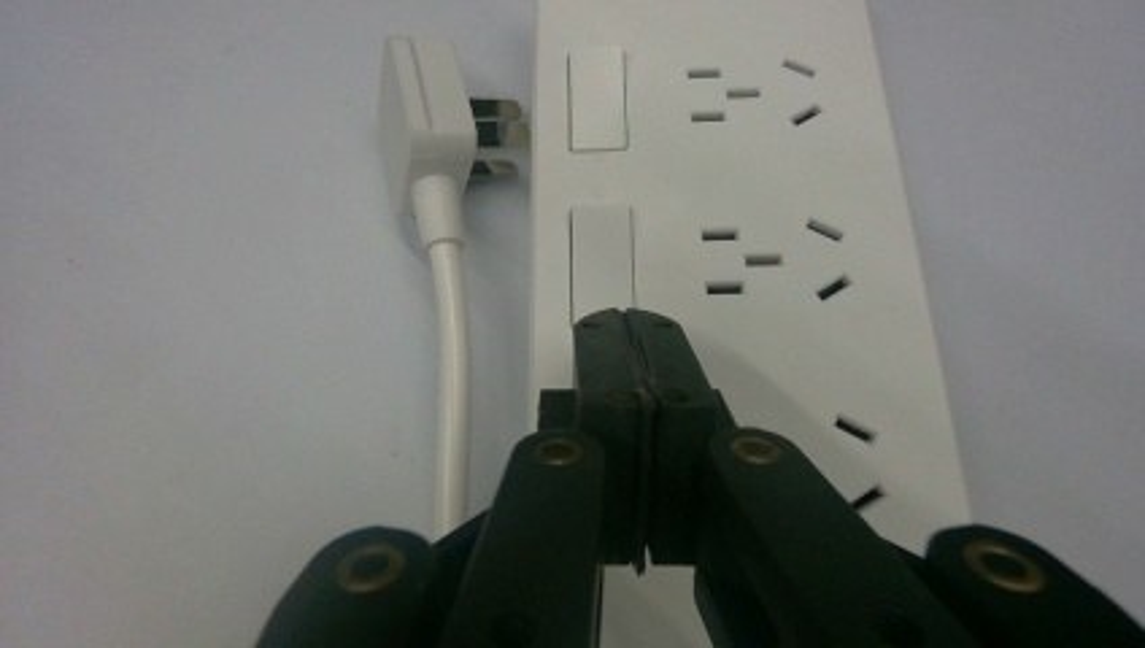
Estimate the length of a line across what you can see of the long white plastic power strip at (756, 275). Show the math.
Actual size ≈ 8.3 cm
Opposite edges: (533, 275), (919, 275)
Apparent size = 919 − 533 = 386 px
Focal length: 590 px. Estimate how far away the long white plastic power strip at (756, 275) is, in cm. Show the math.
Depth = focal length × actual size ÷ apparent size = 590 × 8.3 ÷ 386 = 12.7 cm
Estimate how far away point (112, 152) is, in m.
0.179
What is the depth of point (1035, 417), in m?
0.137
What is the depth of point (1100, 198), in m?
0.152
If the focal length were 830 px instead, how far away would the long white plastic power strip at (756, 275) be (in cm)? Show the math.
Depth = focal length × actual size ÷ apparent size = 830 × 8.3 ÷ 386 = 17.8 cm
